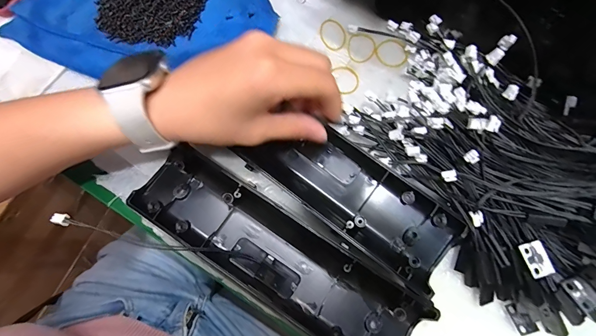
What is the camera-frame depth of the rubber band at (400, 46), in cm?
32.1
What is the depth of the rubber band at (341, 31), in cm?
32.6
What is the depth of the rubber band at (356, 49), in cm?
32.1
